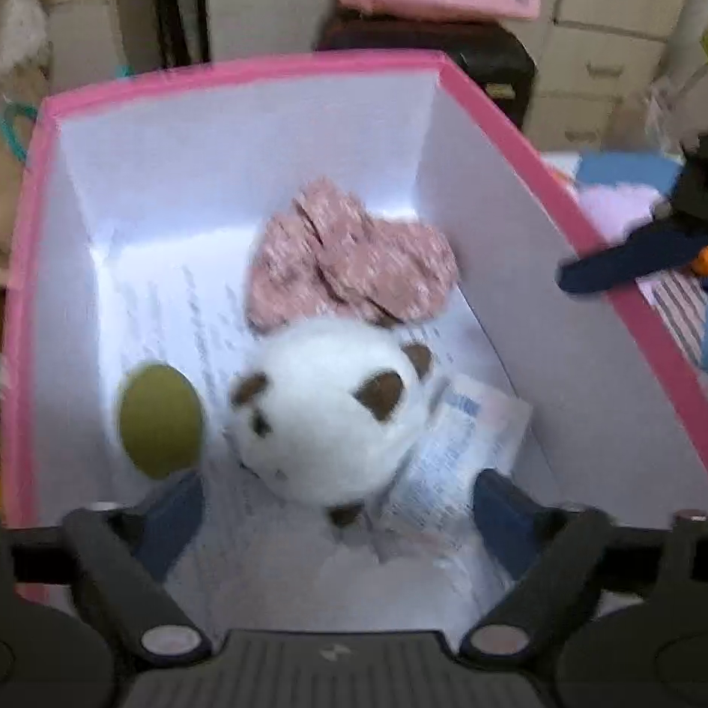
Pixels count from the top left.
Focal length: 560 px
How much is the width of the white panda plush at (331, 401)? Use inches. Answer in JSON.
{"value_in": 2.6}
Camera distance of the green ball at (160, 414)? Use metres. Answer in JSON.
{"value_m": 0.208}
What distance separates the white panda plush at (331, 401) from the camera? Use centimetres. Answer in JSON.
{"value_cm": 18.3}
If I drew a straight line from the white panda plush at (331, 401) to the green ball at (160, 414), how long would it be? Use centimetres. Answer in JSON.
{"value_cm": 7.1}
